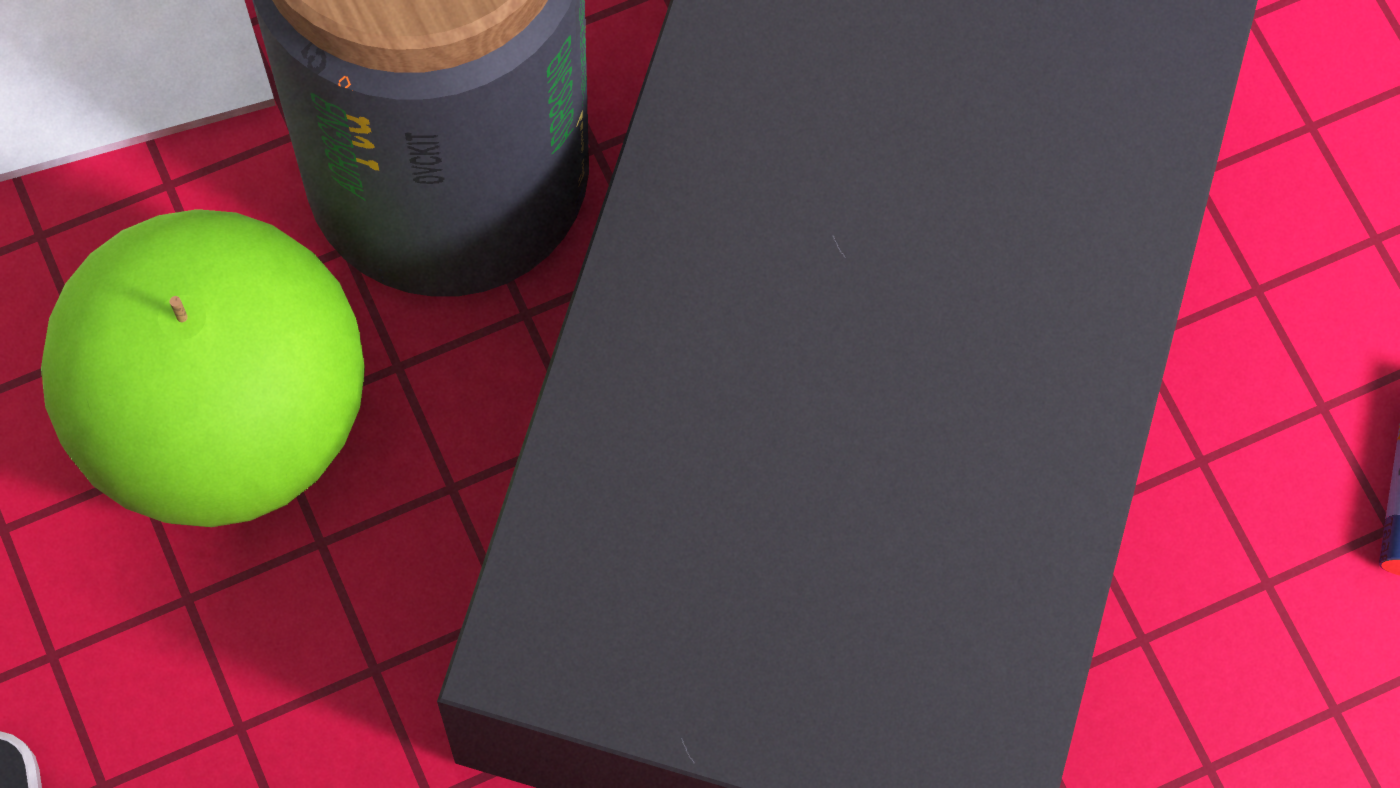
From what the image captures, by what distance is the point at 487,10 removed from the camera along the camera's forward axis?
56.2cm

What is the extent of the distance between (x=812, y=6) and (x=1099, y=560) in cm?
15.0

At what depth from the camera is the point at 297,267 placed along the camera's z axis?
24.90 inches

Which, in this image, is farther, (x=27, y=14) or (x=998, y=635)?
(x=27, y=14)

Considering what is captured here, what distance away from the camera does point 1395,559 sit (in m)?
0.665

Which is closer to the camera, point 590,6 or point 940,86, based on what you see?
point 940,86

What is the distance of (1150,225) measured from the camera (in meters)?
0.629

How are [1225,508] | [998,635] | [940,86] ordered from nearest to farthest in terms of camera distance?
1. [998,635]
2. [940,86]
3. [1225,508]

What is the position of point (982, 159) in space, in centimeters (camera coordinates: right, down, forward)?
(6.6, -5.5, 63.3)

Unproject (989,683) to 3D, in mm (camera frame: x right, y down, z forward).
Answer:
(63, 63, 592)

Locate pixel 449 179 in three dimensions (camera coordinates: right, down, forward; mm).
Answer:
(-57, -49, 618)

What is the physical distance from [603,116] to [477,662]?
0.590 feet

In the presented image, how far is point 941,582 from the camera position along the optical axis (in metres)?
0.599

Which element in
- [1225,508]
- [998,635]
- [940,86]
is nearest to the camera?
[998,635]

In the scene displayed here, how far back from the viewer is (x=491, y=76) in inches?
22.75

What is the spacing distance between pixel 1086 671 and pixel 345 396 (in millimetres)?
184

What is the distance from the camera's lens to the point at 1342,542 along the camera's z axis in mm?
679

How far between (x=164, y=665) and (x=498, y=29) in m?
0.192

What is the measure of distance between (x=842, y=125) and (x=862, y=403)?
0.069m

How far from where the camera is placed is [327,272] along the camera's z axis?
64.5 cm

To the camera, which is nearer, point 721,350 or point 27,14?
point 721,350

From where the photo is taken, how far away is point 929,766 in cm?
58.6

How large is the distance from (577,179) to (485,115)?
0.279ft
